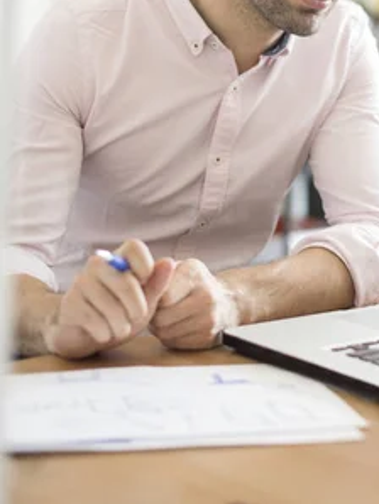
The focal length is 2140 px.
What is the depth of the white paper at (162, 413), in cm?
148.8
